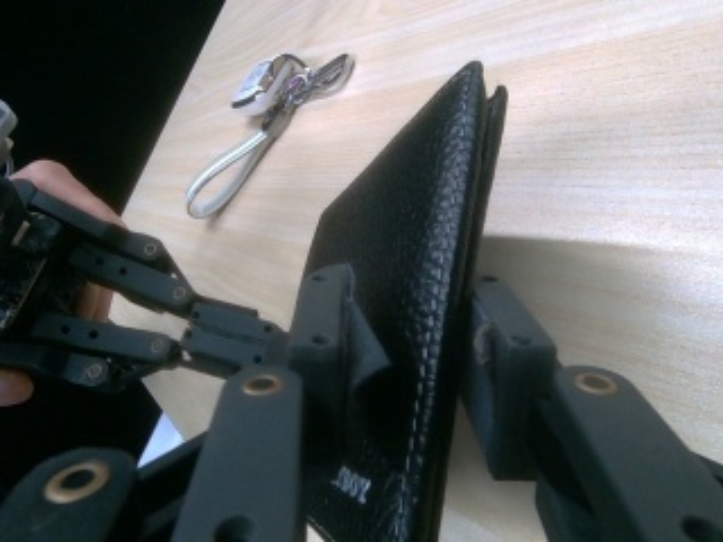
In camera coordinates, the spot at (491, 348) has a depth of 8 cm.
In this image, the depth of the folded wallet at pixel (407, 281) is roughly 9 cm.
Along the camera's viewing axis, the spot at (550, 412) is 7 cm out.
From where the picture was taken, the spot at (166, 195) is about 42 cm away.
Measured from the camera, the spot at (678, 427) is 10 cm away.
The range from the camera to the spot at (667, 520) is 5 cm.
Of the two, the spot at (556, 418) and the spot at (405, 224), the one nearest the camera is the spot at (556, 418).
